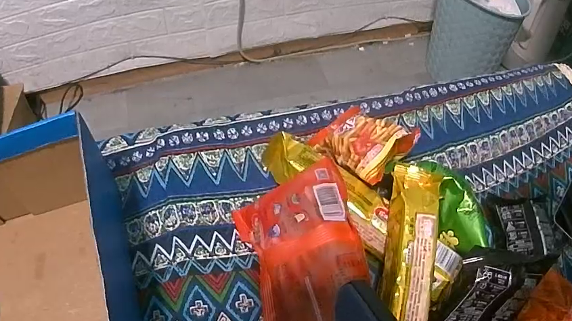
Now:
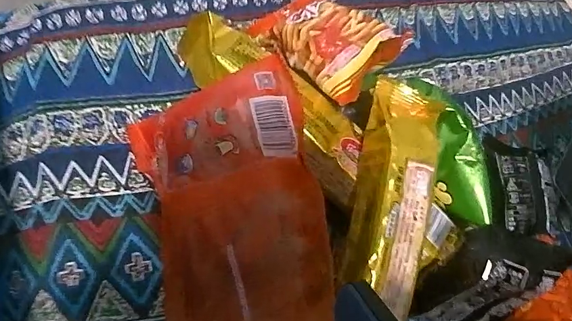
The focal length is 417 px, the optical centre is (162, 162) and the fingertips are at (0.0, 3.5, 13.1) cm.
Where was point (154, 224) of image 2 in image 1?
[253, 276]
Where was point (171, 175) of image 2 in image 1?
[266, 238]
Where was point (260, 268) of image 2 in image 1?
[326, 290]
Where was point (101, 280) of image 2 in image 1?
[219, 313]
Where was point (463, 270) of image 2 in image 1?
[465, 282]
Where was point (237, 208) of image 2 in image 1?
[309, 255]
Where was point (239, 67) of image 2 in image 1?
[304, 167]
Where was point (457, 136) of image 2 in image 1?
[456, 195]
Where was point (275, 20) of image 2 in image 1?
[326, 133]
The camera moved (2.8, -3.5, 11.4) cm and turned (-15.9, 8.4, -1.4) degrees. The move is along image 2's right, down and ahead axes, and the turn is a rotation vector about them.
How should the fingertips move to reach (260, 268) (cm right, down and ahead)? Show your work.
Match in image 1: (326, 290)
Lens distortion: too large to triangulate
Depth by eye ≈ 17.8 cm
Right of the camera ≈ 4.4 cm
Down from the camera ≈ 4.7 cm
From the fingertips = (right, down, depth) - fingertips = (4.4, 4.7, 17.8) - (0.0, 3.5, 13.1) = (4.4, 1.2, 4.7) cm
Between the fingers? no
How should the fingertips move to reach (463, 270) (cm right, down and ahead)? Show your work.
Match in image 1: (465, 282)
Lens distortion: too large to triangulate
Depth by eye ≈ 15.6 cm
Right of the camera ≈ 14.3 cm
Down from the camera ≈ 5.2 cm
From the fingertips = (right, down, depth) - fingertips = (14.3, 5.2, 15.6) - (0.0, 3.5, 13.1) = (14.3, 1.7, 2.5) cm
Between the fingers? no
